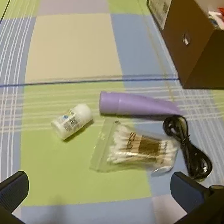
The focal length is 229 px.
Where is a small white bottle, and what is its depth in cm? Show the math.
Position in the image: (72, 120)
Edge pixels: (57, 131), (90, 109)
Apparent size = sqrt((90 - 57)**2 + (131 - 109)**2) = 40 px
Physical size ~ 4.9 cm
Depth = focal length * physical size / apparent size = 229 * 4.9 / 40 = 28.1 cm
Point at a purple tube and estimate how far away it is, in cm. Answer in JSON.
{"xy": [136, 106], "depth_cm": 29.1}
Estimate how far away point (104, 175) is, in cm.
26.0
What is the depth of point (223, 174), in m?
0.270
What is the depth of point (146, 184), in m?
0.258
